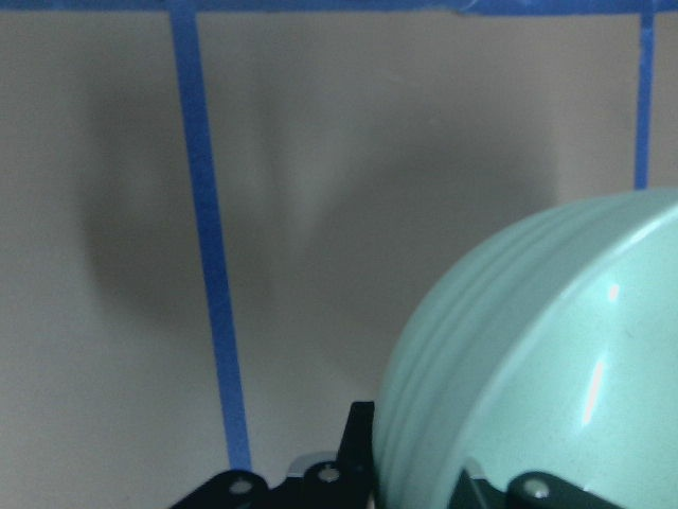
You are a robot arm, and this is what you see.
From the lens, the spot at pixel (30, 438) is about 7.8 inches away.
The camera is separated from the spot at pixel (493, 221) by 9.7 inches.
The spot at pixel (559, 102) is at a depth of 9.8 inches.
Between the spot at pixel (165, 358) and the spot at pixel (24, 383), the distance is 2.1 inches.
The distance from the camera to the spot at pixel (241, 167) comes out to 8.0 inches.
